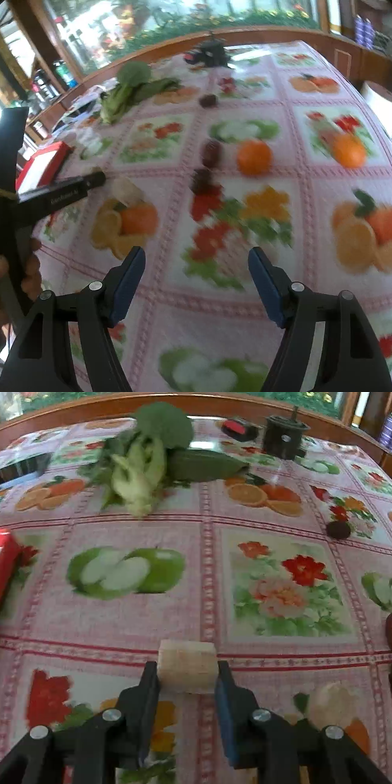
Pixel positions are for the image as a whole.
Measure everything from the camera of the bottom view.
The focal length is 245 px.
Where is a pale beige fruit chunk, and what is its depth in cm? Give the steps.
Location: (186, 665)
Edges: (157, 665), (218, 669)
Apparent size = √((218 − 157)² + (669 − 665)²) = 61 px
Actual size ≈ 2.7 cm
Depth = focal length × actual size ÷ apparent size = 245 × 2.7 ÷ 61 = 10.8 cm
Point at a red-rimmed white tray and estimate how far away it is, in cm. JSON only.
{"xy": [2, 577], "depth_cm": 14.0}
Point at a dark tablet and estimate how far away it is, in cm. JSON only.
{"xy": [10, 473], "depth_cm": 25.1}
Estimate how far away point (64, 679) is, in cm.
12.3
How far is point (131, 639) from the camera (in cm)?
13.9
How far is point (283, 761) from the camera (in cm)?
5.5
